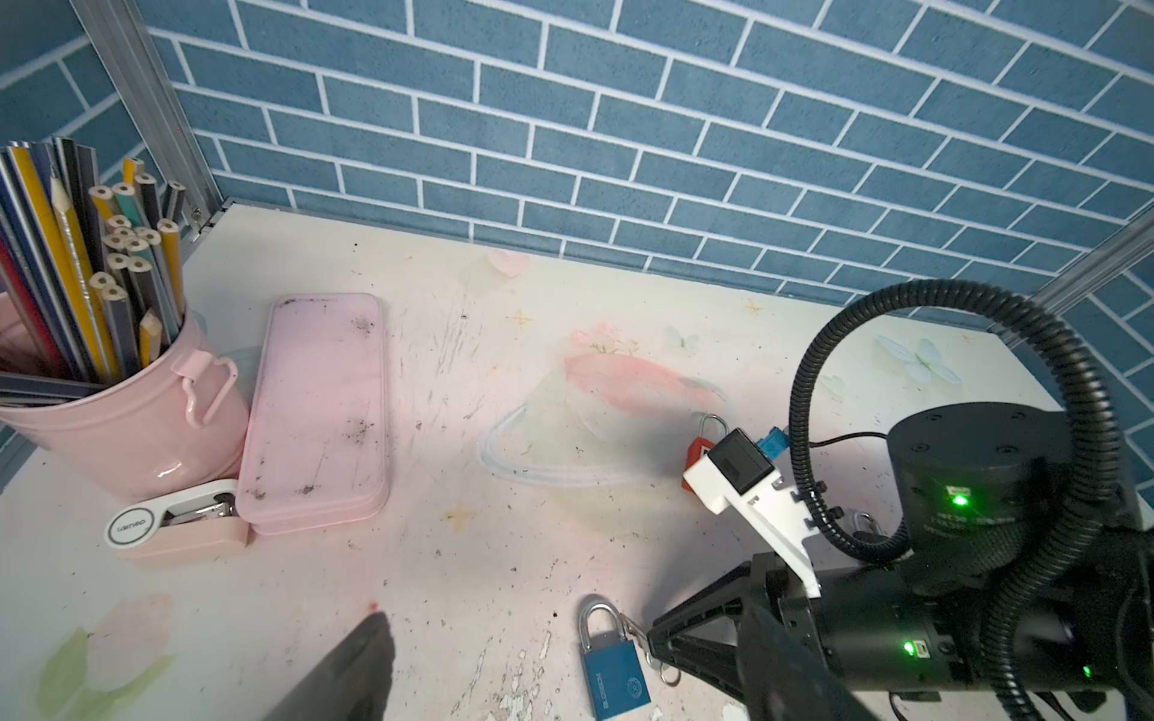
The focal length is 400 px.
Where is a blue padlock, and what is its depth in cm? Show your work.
Location: (619, 692)
Opposite edges: (583, 665), (635, 650)
Span in the image = sqrt((635 - 583)**2 + (665 - 650)**2) = 54 px
True span ~ 3.7 cm
Depth = focal length * true span / span in the image = 400 * 3.7 / 54 = 27.4 cm
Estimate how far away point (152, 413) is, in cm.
22.0
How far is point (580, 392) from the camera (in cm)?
41.3
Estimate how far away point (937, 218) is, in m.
0.543
